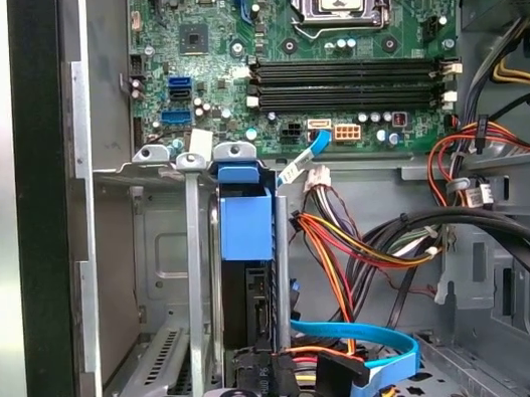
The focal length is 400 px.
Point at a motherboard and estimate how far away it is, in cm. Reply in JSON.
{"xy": [265, 58], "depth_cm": 30.2}
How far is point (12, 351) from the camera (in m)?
0.332
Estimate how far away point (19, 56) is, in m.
0.147
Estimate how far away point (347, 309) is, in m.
0.253
